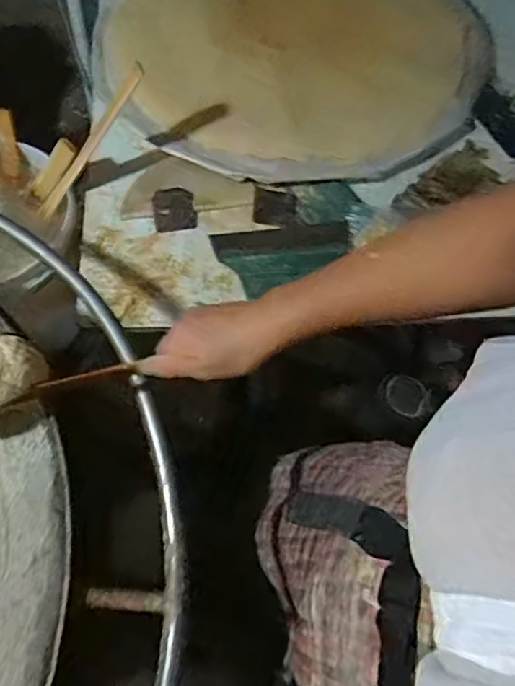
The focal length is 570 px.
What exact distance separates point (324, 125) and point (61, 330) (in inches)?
21.02

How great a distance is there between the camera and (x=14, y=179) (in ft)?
2.921

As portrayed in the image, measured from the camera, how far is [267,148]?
0.871 meters

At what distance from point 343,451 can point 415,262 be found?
336 millimetres

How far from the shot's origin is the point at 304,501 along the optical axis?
0.592 meters

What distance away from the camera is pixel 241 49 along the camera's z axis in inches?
37.47

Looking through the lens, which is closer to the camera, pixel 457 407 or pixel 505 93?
pixel 457 407

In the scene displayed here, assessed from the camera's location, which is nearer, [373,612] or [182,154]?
[373,612]

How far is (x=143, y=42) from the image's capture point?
3.002 feet

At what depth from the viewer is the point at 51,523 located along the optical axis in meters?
0.492

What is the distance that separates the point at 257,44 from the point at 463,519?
35.65 inches

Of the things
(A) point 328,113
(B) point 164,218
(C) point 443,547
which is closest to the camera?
(C) point 443,547

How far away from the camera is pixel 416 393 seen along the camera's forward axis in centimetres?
129.4

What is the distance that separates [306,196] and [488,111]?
351mm

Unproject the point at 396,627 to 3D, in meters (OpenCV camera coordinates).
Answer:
(0.078, 0.162, 0.393)

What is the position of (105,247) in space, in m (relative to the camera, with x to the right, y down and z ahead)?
(-0.225, -0.145, 0.811)

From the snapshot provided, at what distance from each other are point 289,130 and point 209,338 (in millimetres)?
527

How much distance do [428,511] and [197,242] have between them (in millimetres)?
600

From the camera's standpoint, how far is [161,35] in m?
0.928

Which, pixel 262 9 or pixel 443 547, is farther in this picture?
pixel 262 9

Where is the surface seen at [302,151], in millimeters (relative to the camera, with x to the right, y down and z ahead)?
(69, -307, 884)

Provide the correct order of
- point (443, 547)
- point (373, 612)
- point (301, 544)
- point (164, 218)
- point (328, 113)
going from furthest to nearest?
point (328, 113) → point (164, 218) → point (301, 544) → point (373, 612) → point (443, 547)

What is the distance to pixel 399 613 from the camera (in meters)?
0.396
